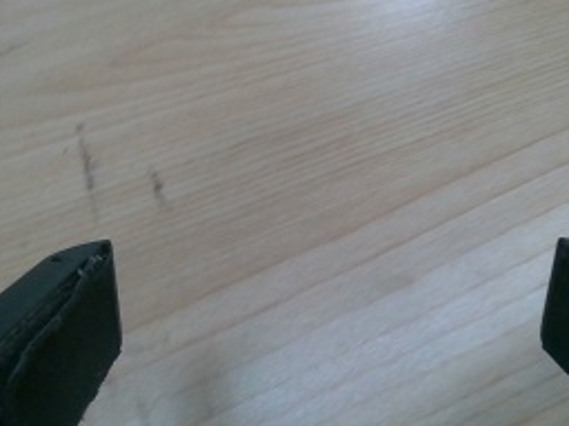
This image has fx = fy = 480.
Is the spot at 396,320 further away from the camera than the spot at 361,125? (yes/no) -> No.
Is the spot at 358,25 further away from the camera than the spot at 534,198? (yes/no) -> Yes.
Is the spot at 332,254 further away from the camera than the spot at 534,92? (yes/no) -> No.
I'd like the distance from the camera to the spot at 125,220. Use centimetres. Round it. Use a full sentence. -> The camera sees the spot at 125,220 at a depth of 15 centimeters.
Checking: how far is the spot at 358,25 from the spot at 361,125, in centimetres? Round it. Use a full sentence. -> A string stretched from the spot at 358,25 to the spot at 361,125 would measure 5 centimeters.
The spot at 534,198 from the spot at 534,92, distance, in centimetres? Round it. Use a full sentence. -> The Euclidean distance from the spot at 534,198 to the spot at 534,92 measures 4 centimeters.
